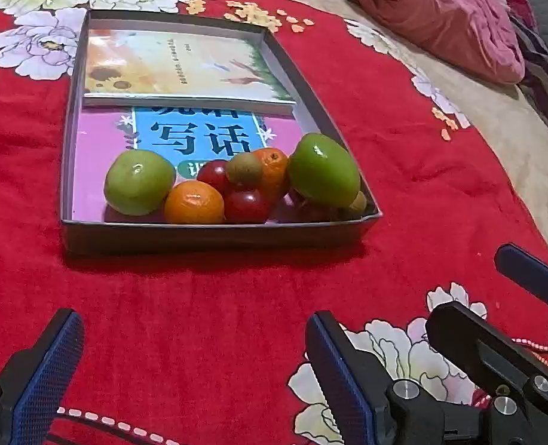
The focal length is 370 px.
### Does the spot at pixel (x=399, y=386) lie beyond 3.3 cm of the camera? Return a boolean.
true

### Does the spot at pixel (x=400, y=58) lie beyond 40 cm of the camera? Return a boolean.
true

### Does the spot at pixel (x=40, y=115) lie beyond 10 cm of the camera? Return a boolean.
true

### Does the spot at pixel (x=200, y=45) lie beyond 20 cm of the camera? Return a boolean.
true

### Does the spot at pixel (x=0, y=88) lie beyond 11 cm of the camera? Return a boolean.
true

